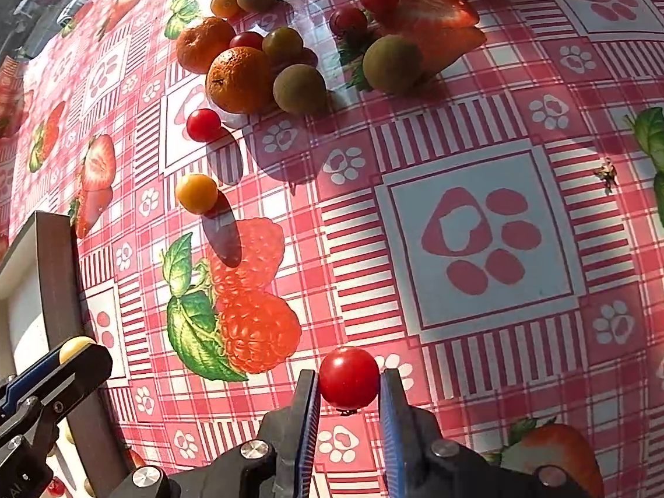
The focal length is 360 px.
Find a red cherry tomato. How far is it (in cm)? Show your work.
Location: (349, 378)
Edge pixels: (348, 346), (348, 413)
Span in the image = 413 − 346 = 67 px
True span ≈ 2.3 cm
Distance from the camera = focal length × true span / span in the image = 360 × 2.3 / 67 = 12.4 cm
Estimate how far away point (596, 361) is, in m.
0.118
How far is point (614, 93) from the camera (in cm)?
11.4
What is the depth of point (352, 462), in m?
0.149
